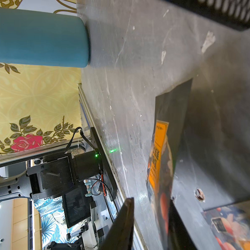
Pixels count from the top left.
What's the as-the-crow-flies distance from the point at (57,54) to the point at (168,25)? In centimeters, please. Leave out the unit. 27.3
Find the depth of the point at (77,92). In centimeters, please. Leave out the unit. 59.5
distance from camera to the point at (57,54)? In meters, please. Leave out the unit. 0.312
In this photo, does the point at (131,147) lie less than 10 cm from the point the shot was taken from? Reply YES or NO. NO
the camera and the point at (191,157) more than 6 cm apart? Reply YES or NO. YES
